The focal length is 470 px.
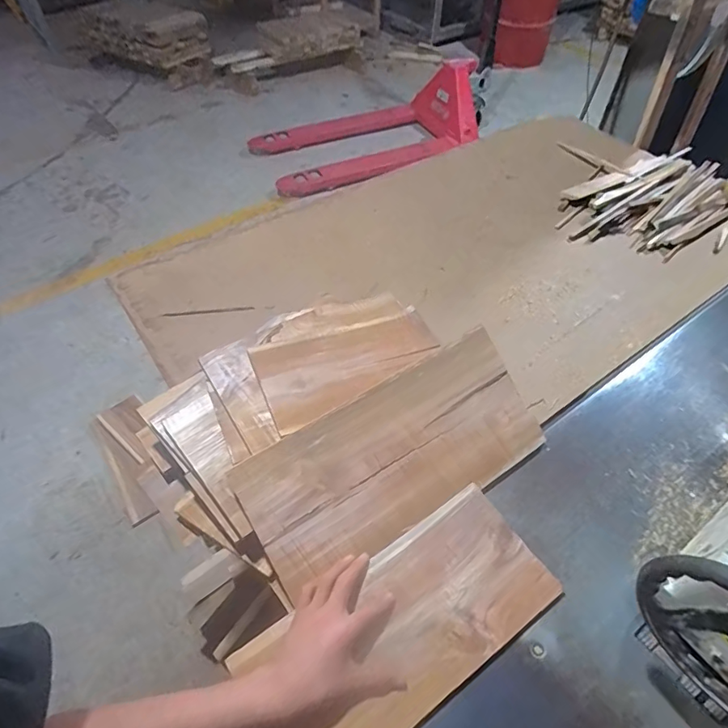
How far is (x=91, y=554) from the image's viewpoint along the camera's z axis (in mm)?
1431

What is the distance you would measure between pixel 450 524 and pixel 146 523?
1.187m

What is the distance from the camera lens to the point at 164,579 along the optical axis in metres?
1.400

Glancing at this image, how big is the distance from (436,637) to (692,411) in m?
0.572

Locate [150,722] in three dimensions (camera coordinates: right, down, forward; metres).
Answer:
(-0.193, 0.324, 0.424)

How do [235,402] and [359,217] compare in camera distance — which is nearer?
[235,402]

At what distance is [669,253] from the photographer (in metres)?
1.083

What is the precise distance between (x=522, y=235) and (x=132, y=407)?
1.375 m

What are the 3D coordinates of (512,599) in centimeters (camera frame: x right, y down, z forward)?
(19.0, 30.2, 60.1)

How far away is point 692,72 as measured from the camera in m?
1.559

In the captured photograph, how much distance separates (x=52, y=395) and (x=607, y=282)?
6.173ft

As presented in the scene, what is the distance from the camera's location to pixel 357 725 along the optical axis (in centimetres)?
51.7

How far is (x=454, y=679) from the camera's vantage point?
551 millimetres

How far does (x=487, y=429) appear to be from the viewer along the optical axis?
2.338 feet

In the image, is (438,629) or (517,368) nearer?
(438,629)

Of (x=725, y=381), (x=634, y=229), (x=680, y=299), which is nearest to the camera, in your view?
(x=725, y=381)

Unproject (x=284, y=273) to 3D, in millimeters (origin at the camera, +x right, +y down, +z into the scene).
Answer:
(-172, -194, 1011)

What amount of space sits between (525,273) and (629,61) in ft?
3.500

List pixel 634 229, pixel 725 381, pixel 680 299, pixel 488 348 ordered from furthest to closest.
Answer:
pixel 634 229 > pixel 680 299 > pixel 725 381 > pixel 488 348

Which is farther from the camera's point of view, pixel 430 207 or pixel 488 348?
pixel 430 207

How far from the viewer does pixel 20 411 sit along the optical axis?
170.4 cm

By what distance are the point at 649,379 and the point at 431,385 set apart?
42.9 cm

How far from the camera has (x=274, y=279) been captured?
3.277 feet
